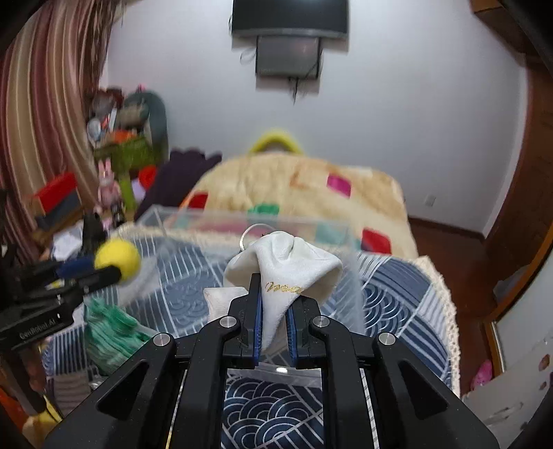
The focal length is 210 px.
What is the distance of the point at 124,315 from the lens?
0.384ft

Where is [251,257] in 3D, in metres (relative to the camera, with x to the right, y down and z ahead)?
(-0.010, 0.016, 0.119)

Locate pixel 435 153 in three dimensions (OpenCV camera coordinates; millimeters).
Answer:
(1217, -561, 1148)

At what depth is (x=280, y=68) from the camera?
103.5 centimetres

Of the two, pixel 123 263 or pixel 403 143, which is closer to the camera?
pixel 123 263

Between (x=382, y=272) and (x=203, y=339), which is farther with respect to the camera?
(x=382, y=272)

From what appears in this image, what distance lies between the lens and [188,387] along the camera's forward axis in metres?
0.045

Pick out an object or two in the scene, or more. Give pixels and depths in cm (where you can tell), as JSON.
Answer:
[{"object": "thin ring", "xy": [250, 231]}, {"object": "white cloth pouch", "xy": [286, 266], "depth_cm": 10.8}]

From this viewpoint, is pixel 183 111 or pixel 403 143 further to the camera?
pixel 183 111

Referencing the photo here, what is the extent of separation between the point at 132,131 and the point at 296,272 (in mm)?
1771

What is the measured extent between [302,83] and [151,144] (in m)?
1.173

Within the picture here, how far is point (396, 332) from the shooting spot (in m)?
0.168

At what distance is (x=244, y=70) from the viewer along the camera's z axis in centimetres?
113.1

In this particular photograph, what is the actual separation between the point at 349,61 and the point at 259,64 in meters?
0.572

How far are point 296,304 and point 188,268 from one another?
216mm

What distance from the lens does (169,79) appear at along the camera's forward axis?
1209 mm

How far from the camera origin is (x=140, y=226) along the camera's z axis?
0.233 m

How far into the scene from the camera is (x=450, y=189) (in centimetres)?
125.7
